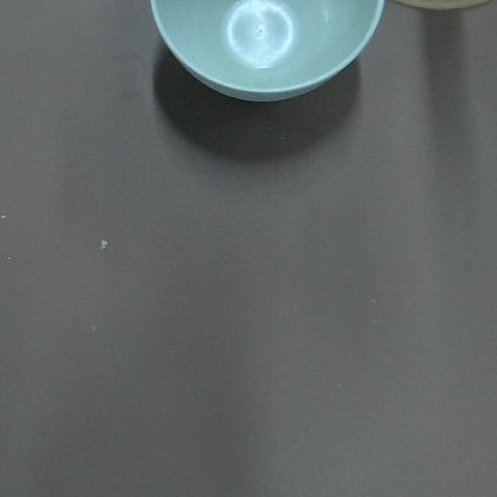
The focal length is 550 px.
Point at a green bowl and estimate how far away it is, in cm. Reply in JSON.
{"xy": [266, 6], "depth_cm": 36.8}
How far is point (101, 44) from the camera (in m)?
0.382
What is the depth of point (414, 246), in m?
0.342
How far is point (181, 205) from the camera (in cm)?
35.7
